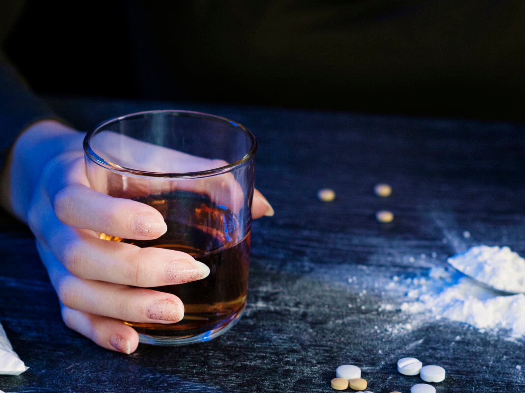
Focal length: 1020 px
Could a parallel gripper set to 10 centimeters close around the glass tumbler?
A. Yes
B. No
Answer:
A
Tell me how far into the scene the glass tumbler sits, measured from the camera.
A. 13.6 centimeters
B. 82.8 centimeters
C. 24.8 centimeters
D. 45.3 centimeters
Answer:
D
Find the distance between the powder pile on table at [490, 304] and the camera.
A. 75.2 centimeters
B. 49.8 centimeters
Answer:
B
